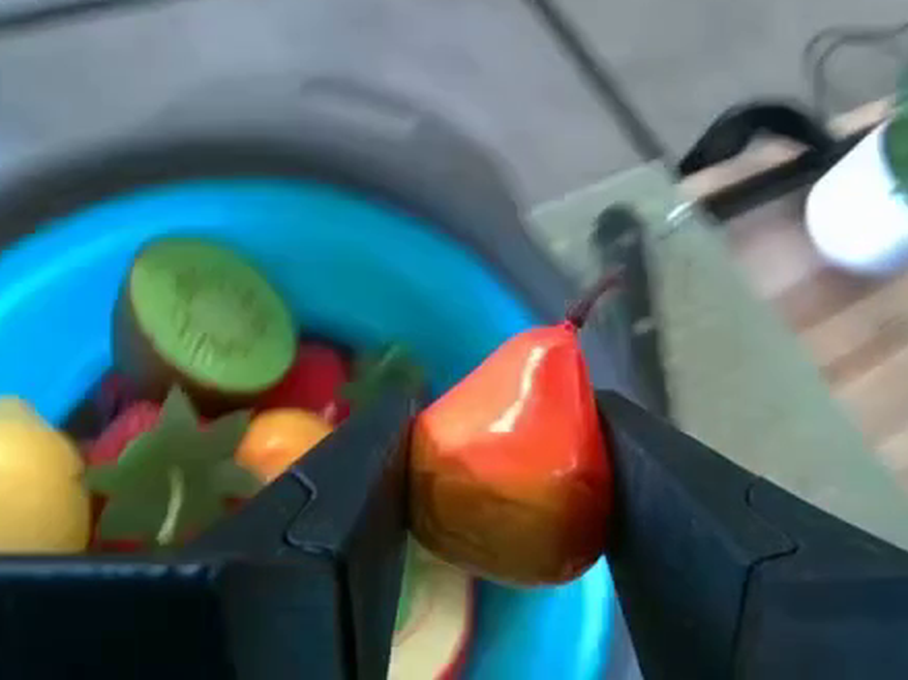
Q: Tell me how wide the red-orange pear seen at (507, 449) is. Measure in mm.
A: Approx. 25 millimeters
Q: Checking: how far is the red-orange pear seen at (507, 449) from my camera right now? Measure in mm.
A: Approx. 85 millimeters
